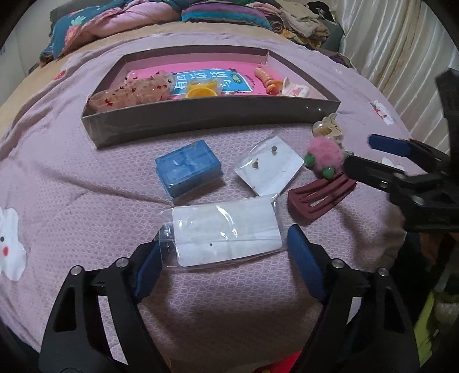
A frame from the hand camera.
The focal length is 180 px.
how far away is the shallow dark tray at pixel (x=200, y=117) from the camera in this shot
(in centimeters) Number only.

15

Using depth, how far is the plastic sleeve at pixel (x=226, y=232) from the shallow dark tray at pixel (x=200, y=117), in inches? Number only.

4

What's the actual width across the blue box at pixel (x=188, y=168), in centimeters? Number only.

4

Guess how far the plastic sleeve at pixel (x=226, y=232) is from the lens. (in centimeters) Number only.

11

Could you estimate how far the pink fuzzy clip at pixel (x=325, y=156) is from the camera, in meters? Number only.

0.15

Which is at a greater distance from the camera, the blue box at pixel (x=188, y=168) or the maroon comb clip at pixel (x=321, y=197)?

maroon comb clip

